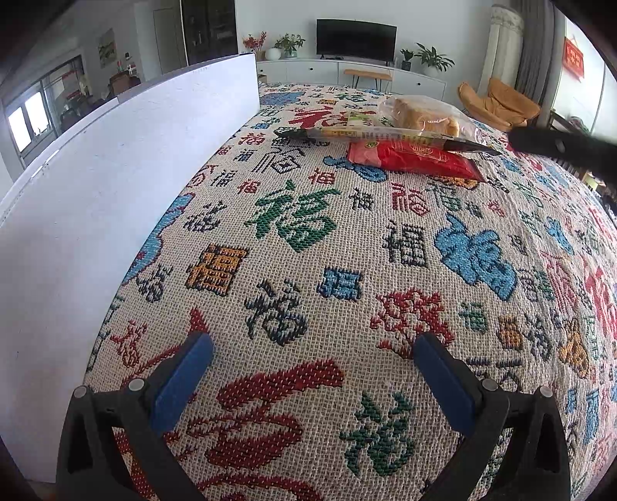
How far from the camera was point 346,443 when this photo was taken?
8.1cm

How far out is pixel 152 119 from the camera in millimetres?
118

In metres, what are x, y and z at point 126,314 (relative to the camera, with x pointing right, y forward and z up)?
(-0.117, 0.114, -0.031)

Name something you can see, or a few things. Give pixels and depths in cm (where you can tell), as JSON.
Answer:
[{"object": "white box", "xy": [126, 168], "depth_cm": 11.2}, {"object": "long clear pack", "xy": [385, 135]}, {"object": "cloth", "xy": [308, 239], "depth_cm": 15.0}]

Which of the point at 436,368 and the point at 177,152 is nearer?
the point at 436,368

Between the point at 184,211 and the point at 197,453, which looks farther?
the point at 184,211

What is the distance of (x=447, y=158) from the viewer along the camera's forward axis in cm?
17.4

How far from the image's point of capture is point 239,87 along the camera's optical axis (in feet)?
0.74

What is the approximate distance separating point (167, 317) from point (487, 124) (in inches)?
81.03

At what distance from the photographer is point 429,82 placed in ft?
5.64

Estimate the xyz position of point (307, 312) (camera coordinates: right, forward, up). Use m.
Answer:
(-0.002, 0.120, -0.024)

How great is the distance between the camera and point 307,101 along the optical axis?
338 millimetres

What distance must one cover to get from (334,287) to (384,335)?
3.7 centimetres

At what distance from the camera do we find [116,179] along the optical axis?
106mm

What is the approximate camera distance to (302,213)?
0.537 ft

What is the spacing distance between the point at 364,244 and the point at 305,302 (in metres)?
0.05

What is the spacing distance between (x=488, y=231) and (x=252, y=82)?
0.34m

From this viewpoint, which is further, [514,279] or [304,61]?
[304,61]
